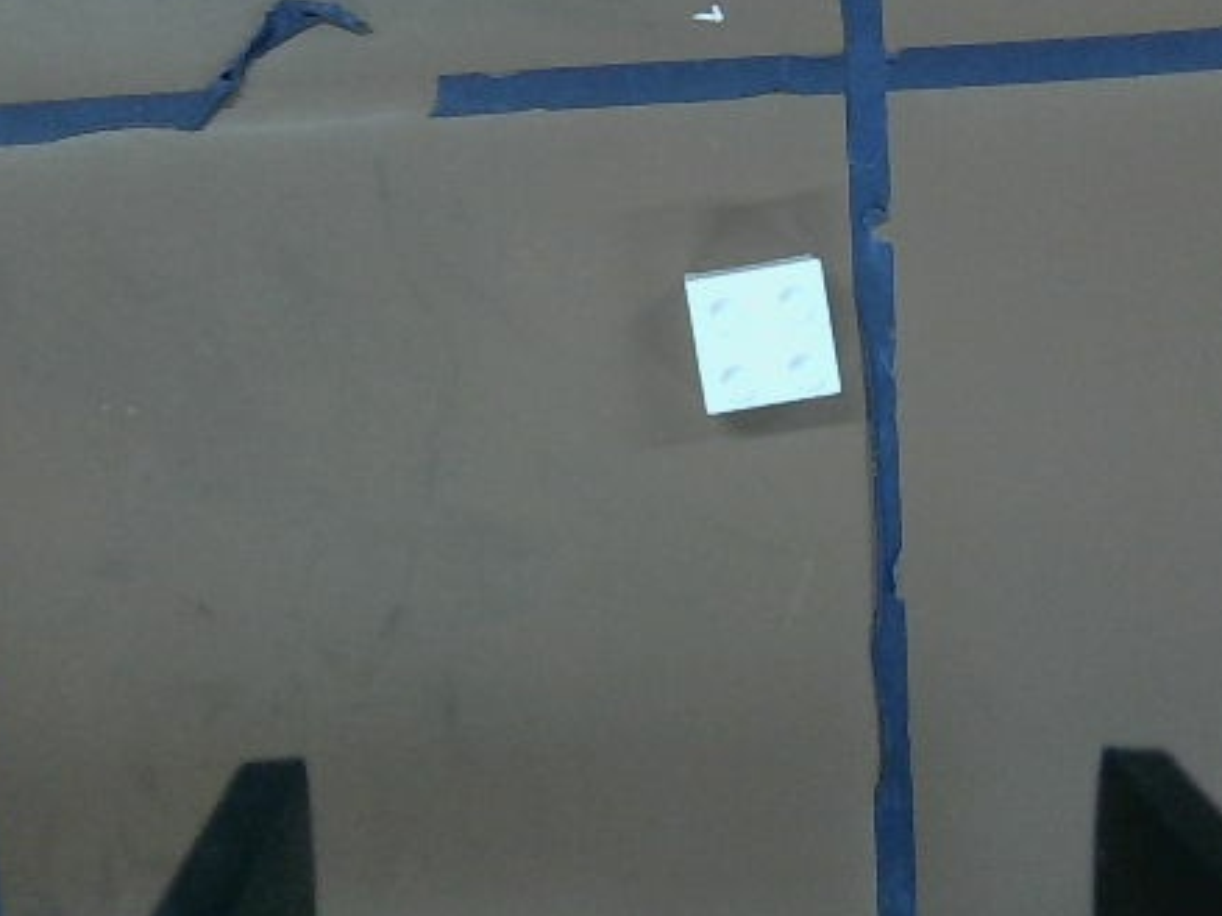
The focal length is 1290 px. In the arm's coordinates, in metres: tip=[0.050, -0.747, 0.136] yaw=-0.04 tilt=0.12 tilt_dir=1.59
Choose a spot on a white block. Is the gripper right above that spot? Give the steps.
White block: pixel (766, 349)
Going straight down, the gripper lands at: (658, 564)
Gap right in the picture ≈ 0.028 m
Gap up in the picture ≈ 0.051 m
Picture right, in the arm's axes = (cos(yaw), sin(yaw)) = (cos(-0.04), sin(-0.04)) = (0.999, -0.040)
Picture up, in the arm's axes = (-sin(yaw), cos(yaw)) = (0.040, 0.999)
Move = gap right · picture right + gap up · picture up = 0.028 · (0.999, -0.040) + 0.051 · (0.040, 0.999) = (0.030, 0.050) m
Goal = tip + move = (0.050, -0.747) + (0.030, 0.050) = (0.080, -0.697) m
Distance to move = √(0.030² + 0.050²) = 0.058 m
Lined up (within 0.02 m)? 0.058 ≥ 0.02, so no
